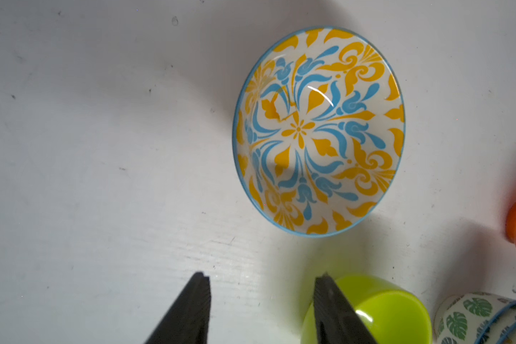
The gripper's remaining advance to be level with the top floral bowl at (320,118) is 12.8 centimetres.
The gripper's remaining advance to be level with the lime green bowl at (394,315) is 6.4 centimetres.
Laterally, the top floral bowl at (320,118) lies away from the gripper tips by 4.6 centimetres right.
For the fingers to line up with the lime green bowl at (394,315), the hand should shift 11.4 centimetres right.
